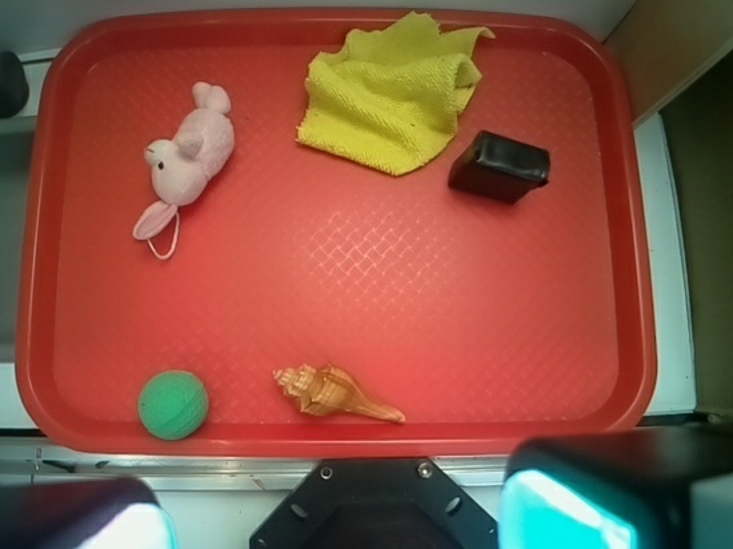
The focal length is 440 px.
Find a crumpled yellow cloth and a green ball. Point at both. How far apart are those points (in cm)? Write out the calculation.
Crumpled yellow cloth: at (391, 92), depth ≈ 28.8 cm
Green ball: at (173, 401), depth ≈ 24.5 cm
Offset in the image plane ≈ 23.6 cm
Depth offset = 28.8 - 24.5 = 4.3 cm
Total distance = √(offset in the image plane² + depth offset²) = √(23.6² + 4.3²) = 24.0 cm
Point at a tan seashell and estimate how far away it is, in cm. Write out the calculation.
Location: (333, 392)
Opposite edges: (337, 413), (341, 369)
Apparent size = √((341 - 337)² + (413 - 369)²) = 44 px
Real size ≈ 2.6 cm
Distance from the camera = focal length × real size / apparent size = 440 × 2.6 / 44 = 26.0 cm
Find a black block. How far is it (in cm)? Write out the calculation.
Location: (500, 168)
Opposite edges: (460, 157), (547, 182)
Apparent size = √((547 - 460)² + (182 - 157)²) = 91 px
Real size ≈ 5.5 cm
Distance from the camera = focal length × real size / apparent size = 440 × 5.5 / 91 = 26.6 cm
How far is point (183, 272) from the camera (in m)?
0.291
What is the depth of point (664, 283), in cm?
30.8
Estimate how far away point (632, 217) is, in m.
0.288
